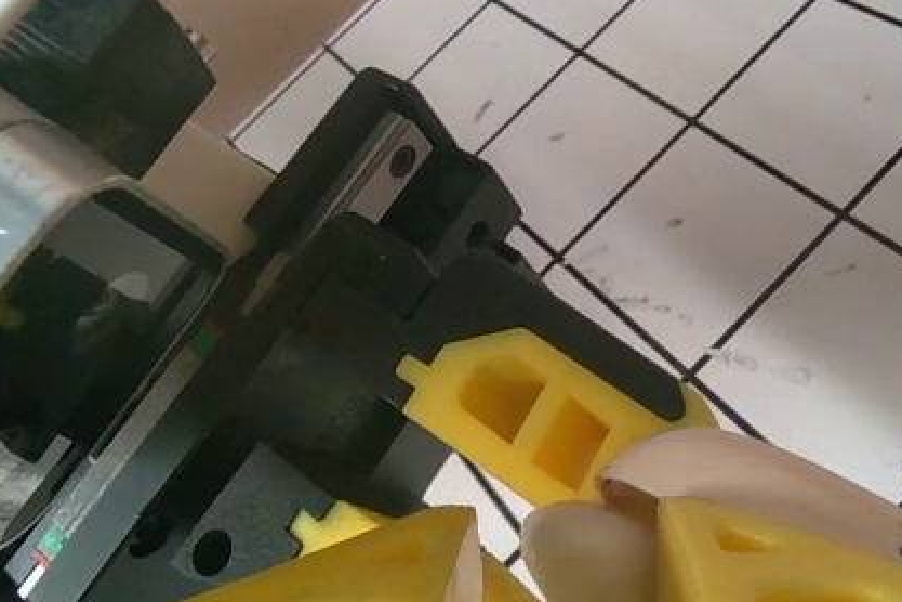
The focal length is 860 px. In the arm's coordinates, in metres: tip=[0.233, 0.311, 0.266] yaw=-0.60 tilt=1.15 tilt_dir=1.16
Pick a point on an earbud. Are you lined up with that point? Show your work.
Earbud: pixel (593, 592)
Spot straight below the gripper: (580, 555)
Offset right in the image: about 0.000 m
Offset up in the image: about -0.004 m
Image right, in the arm's axes = (cos(yaw), sin(yaw)) = (cos(-0.60), sin(-0.60)) = (0.825, -0.565)
Image up, in the arm's axes = (-sin(yaw), cos(yaw)) = (0.565, 0.825)
Move = offset right * image right + offset up * image up = 0.000 * (0.825, -0.565) + (-0.004) * (0.565, 0.825) = (-0.002, -0.003) m
Target = tip + move = (0.233, 0.311) + (-0.002, -0.003) = (0.231, 0.308) m
Distance to move = sqrt((-0.002)^2 + (-0.003)^2) = 0.004 m
Lined up (within 0.02 m)? 0.004 < 0.02, so yes
